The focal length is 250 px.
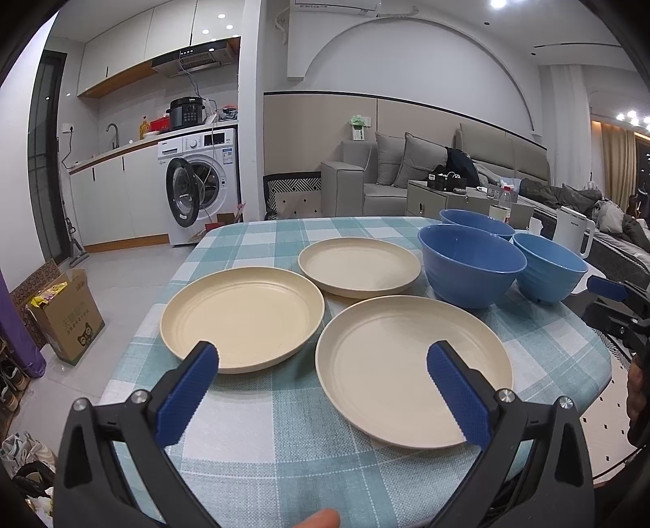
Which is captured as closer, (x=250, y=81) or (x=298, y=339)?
(x=298, y=339)

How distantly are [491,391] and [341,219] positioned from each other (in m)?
0.654

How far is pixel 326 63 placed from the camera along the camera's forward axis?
1.701 m

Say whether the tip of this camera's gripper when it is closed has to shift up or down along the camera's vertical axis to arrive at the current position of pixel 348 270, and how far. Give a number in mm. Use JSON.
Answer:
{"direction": "up", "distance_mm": 34}

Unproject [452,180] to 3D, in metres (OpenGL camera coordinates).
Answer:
(0.611, 0.426, -1.014)

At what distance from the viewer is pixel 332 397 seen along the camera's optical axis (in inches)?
6.99

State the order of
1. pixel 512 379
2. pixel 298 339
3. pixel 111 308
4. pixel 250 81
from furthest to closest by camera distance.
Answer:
pixel 250 81, pixel 111 308, pixel 298 339, pixel 512 379

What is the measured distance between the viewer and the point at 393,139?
1.828 m

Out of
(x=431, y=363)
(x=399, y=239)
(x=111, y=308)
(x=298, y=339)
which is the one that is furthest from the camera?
(x=111, y=308)

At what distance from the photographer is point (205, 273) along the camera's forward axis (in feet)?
1.315

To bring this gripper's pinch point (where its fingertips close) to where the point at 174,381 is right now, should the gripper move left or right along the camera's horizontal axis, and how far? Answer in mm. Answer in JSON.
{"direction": "left", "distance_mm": 53}

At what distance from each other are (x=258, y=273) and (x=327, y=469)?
0.280m

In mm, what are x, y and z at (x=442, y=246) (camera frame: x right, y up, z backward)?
(192, 38, -369)

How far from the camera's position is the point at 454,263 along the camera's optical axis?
0.835 feet

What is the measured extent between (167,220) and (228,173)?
1.987 feet

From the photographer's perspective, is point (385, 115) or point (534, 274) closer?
point (534, 274)

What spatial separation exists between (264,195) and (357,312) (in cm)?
204.6

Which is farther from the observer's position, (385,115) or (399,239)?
(385,115)

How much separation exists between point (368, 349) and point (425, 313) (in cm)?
9.0

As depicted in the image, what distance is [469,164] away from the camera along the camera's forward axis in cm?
158.0

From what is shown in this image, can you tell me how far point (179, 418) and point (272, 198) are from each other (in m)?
2.287

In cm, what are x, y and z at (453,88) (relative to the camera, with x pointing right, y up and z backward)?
(139.1, 193.4, -185.2)

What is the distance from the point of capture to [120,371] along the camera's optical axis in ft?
0.625

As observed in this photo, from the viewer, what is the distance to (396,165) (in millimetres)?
1865

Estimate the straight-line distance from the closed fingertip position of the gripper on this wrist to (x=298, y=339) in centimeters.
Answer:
13.4

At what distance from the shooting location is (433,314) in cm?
27.7

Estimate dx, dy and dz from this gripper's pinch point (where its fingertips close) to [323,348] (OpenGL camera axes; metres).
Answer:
(0.000, -0.038, -0.093)
